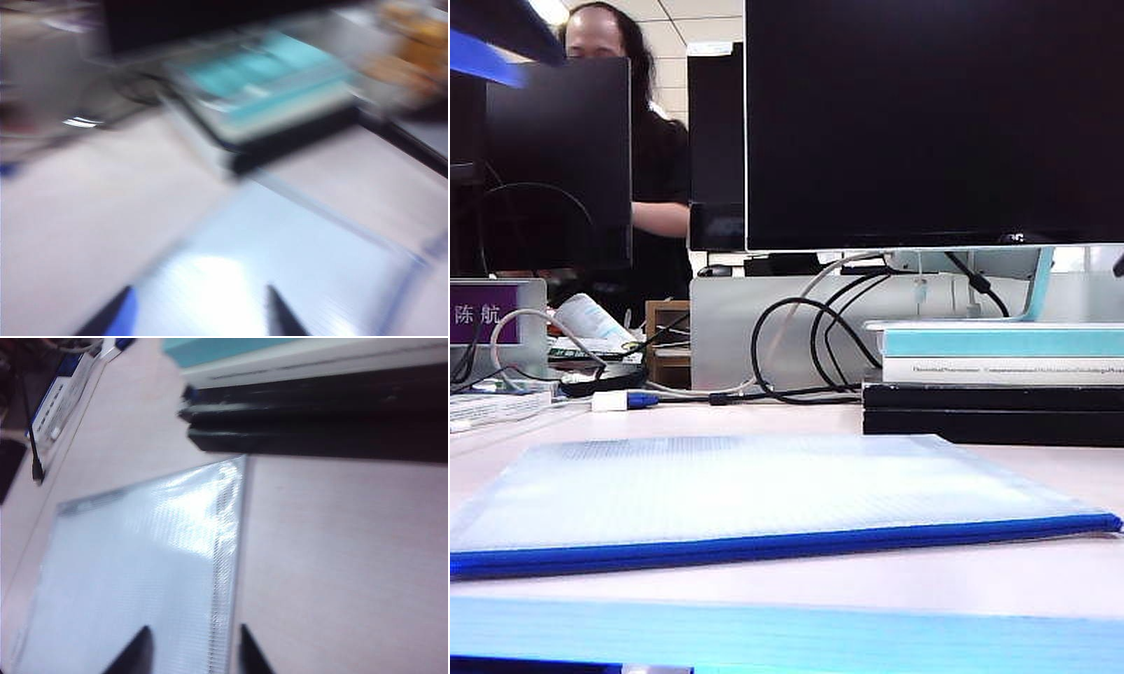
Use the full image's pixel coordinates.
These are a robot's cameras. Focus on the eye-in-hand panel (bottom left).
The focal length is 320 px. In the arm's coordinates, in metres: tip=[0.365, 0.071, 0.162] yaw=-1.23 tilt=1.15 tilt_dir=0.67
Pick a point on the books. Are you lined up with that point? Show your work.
Books: at (315, 416)
Spot straight below the gripper: (344, 655)
Gap right in the picture ≈ 0.018 m, ignoring height (the point only appears left of the landing spot because of the viewpoint)
Gap up in the picture ≈ 0.143 m
Picture right, in the arm's axes = (cos(yaw), sin(yaw)) = (cos(-1.23), sin(-1.23)) = (0.334, -0.942)
Picture up, in the arm's axes = (-sin(yaw), cos(yaw)) = (0.942, 0.334)
Move = gap right × picture right + gap up × picture up = 0.018 × (0.334, -0.942) + 0.143 × (0.942, 0.334) = (0.141, 0.031) m
Target = tip + move = (0.365, 0.071) + (0.141, 0.031) = (0.506, 0.102) m
Distance to move = √(0.141² + 0.031²) = 0.144 m
Lined up (within 0.02 m)? 0.144 ≥ 0.02, so no
